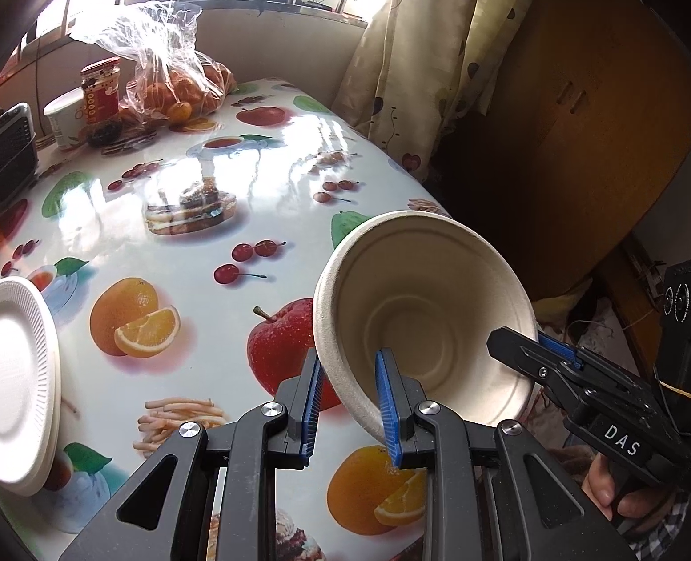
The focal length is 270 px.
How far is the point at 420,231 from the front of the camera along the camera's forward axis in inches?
6.12

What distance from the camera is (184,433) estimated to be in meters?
0.062

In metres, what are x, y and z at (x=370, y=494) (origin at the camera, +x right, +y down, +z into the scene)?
(0.016, 0.138, 0.136)

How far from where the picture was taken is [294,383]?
9.4 cm

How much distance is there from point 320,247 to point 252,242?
6.1 centimetres

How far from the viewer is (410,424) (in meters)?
0.073

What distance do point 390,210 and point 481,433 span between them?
0.269 metres

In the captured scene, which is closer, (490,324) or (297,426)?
(297,426)

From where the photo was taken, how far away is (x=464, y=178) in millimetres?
892

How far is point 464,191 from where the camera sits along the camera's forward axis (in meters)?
0.909

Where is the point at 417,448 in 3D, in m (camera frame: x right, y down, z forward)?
(0.020, 0.047, 0.064)

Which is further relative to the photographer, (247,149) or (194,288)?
(247,149)

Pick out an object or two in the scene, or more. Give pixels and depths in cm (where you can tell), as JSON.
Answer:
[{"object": "red jar", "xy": [100, 93]}, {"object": "bench", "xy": [180, 211], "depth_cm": 22.2}]

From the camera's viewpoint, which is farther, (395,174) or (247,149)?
(395,174)

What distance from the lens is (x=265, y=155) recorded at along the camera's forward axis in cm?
31.1

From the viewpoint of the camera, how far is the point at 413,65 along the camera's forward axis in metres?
0.419

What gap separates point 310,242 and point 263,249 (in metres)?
0.044

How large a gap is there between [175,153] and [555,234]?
3.245ft
